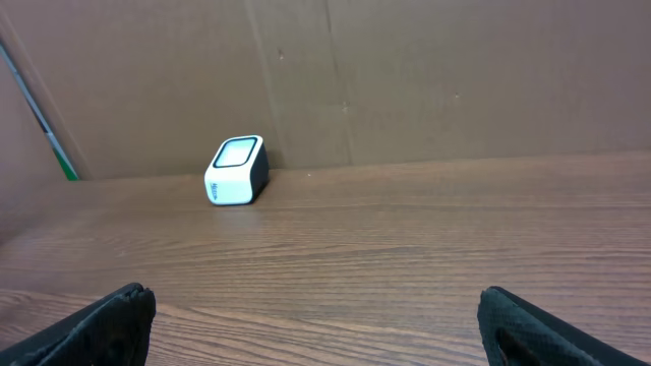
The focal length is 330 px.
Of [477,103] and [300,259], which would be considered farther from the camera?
[477,103]

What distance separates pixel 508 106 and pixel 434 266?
32.7 cm

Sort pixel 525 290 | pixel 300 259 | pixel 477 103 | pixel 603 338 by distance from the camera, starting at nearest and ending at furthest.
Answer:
pixel 603 338
pixel 525 290
pixel 300 259
pixel 477 103

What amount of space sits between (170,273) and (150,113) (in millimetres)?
467

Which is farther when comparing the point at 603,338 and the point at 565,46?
the point at 565,46

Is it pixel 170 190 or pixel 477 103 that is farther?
pixel 170 190

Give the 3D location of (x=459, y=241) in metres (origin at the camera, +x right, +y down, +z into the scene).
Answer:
(0.162, 0.071, 0.391)

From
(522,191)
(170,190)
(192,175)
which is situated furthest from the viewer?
(192,175)

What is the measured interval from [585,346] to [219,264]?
427 mm

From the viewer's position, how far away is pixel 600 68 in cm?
47.4

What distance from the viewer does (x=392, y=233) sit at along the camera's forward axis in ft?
1.411

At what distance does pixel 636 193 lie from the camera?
40.9 centimetres

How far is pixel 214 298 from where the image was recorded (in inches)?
14.94

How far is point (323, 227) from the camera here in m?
0.472

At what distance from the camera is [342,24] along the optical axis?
1.787 ft

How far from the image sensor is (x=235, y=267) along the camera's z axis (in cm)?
42.3

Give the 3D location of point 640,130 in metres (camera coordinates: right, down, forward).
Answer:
(0.480, -0.077, 0.494)

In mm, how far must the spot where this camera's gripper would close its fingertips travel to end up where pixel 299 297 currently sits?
278

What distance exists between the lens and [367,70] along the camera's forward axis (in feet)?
1.859

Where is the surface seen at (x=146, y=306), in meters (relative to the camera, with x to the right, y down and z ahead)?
(-0.050, 0.035, 0.093)

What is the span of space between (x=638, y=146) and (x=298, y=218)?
535mm

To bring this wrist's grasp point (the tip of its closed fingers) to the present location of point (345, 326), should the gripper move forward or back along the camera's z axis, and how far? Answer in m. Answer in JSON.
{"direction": "forward", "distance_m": 0.216}

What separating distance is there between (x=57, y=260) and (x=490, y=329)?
0.649 m

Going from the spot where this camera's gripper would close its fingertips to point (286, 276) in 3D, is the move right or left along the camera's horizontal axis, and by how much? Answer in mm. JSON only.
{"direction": "left", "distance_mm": 43}

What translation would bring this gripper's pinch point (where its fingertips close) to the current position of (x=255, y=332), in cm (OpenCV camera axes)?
(-6.6, 11.5, 23.0)

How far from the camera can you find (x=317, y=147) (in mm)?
663

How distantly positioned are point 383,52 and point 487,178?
0.263 m
